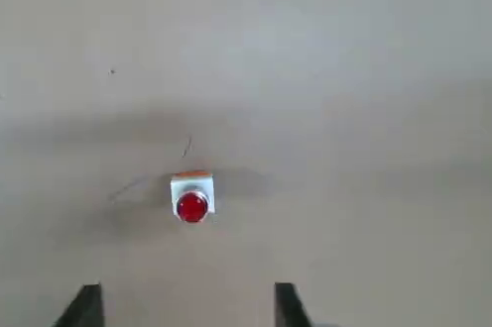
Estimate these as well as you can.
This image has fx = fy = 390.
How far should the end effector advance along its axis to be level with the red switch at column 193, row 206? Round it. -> approximately 15 cm
